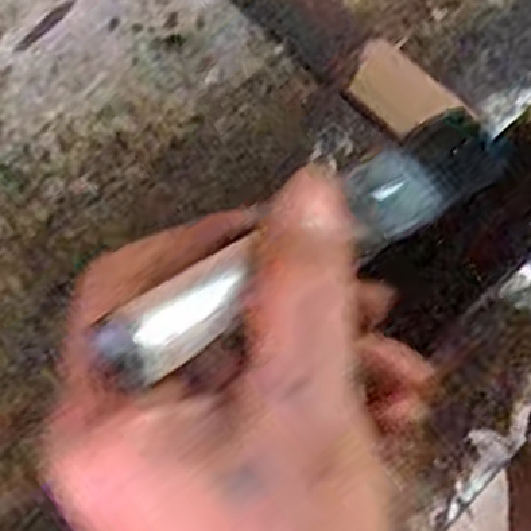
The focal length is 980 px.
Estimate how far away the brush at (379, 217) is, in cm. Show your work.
Edges: (104, 369), (490, 135)
Real size parallel to the image plane ≈ 12.2 cm
Size in pixels = √((490 - 104)² + (369 - 135)²) = 451 px
Distance from the camera = focal length × real size / size in pixels = 980 × 12.2 / 451 = 26.5 cm
